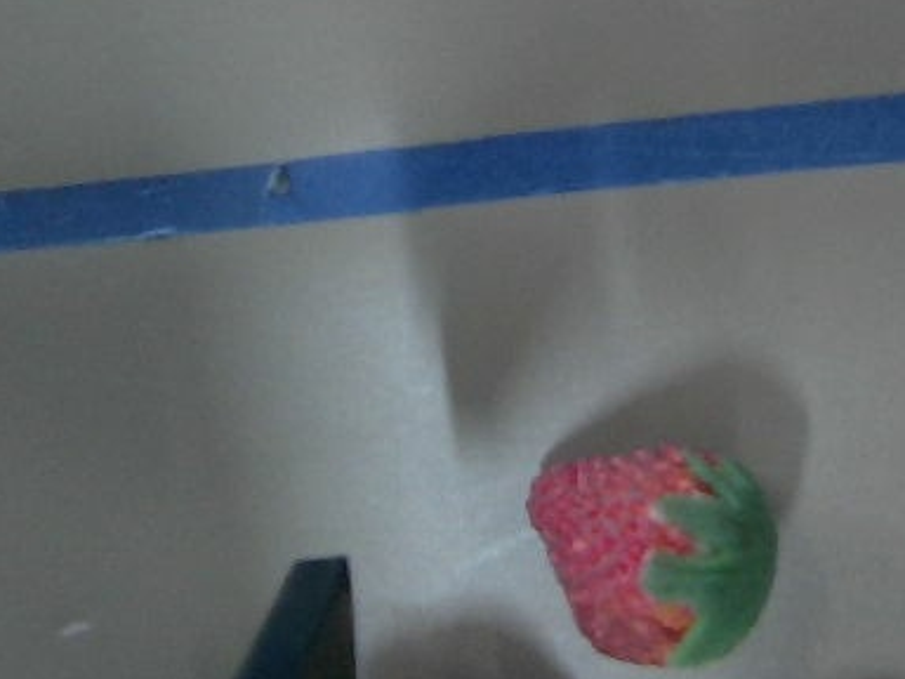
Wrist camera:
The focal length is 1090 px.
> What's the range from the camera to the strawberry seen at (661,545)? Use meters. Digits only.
0.145
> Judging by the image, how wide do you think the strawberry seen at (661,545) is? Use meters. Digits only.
0.031
